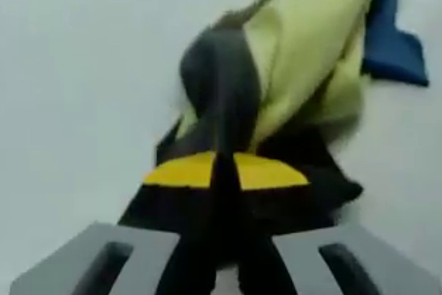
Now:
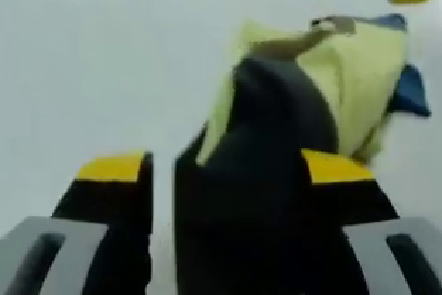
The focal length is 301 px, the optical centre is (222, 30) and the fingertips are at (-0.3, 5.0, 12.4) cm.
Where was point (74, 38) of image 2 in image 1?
[80, 39]
